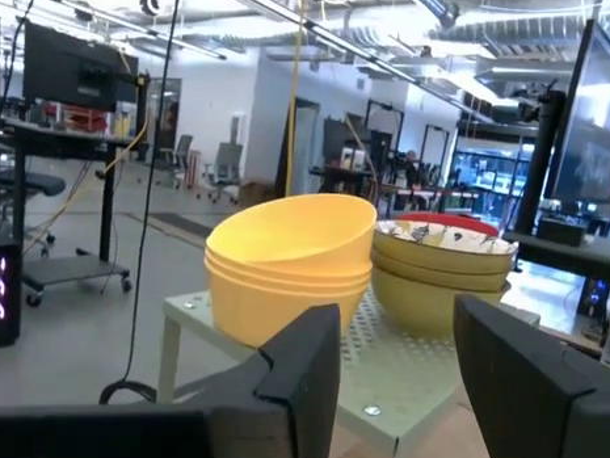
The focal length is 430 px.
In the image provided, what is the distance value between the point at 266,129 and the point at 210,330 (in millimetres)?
5681

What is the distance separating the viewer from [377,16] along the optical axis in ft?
14.65

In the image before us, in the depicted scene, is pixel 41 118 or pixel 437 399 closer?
pixel 437 399

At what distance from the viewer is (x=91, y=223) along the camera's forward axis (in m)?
3.97

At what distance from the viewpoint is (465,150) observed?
471.6cm

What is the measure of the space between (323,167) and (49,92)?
2712mm

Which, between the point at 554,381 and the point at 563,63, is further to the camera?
the point at 563,63

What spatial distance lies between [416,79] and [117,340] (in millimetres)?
4153

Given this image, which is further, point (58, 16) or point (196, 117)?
point (196, 117)

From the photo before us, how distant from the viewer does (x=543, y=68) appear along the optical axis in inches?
166.05

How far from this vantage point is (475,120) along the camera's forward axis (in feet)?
15.38

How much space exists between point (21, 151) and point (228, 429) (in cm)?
283.2

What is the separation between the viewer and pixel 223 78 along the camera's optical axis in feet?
18.93

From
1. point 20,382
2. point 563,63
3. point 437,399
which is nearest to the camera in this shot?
point 437,399

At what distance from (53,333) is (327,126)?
3295 mm

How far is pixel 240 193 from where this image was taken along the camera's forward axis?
228.90 inches

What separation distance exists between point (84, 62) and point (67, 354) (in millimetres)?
1511

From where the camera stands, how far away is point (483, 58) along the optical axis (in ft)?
14.83

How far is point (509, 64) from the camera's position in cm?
440.5

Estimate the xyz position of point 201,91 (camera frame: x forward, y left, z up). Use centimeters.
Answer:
(588.0, 136.3, 184.0)

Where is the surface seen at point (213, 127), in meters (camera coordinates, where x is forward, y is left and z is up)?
(5.877, 1.208, 1.351)

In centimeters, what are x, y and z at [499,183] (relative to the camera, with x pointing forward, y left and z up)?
(455.7, -218.0, 51.8)

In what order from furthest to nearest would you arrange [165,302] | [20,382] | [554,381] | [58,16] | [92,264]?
[58,16]
[92,264]
[20,382]
[165,302]
[554,381]
